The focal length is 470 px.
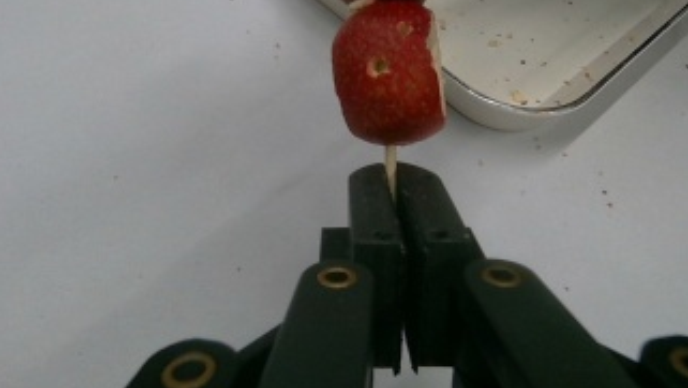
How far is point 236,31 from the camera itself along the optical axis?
181 millimetres

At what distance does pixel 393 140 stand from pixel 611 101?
0.132 metres

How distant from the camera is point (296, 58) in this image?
176 millimetres

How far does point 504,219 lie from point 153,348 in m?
0.108

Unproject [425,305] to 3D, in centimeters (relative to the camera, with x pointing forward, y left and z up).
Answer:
(7.5, -1.3, -1.8)

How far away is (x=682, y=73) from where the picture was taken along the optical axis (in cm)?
18.8

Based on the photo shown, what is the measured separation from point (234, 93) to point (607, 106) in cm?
14.0

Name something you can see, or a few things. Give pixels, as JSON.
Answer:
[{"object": "thin wooden skewer", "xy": [391, 163]}]

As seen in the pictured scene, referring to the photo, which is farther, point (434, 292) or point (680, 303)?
point (680, 303)

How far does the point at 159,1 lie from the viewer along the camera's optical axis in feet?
0.615

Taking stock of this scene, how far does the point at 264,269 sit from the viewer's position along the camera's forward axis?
0.133 metres

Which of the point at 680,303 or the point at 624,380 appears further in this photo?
the point at 680,303

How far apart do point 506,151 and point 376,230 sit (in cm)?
9.8

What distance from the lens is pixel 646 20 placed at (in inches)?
7.87

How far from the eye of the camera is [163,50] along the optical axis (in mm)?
174

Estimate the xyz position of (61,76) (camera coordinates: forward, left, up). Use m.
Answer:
(0.164, 0.102, 0.043)

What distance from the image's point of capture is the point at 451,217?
0.082m

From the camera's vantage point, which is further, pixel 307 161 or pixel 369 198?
pixel 307 161
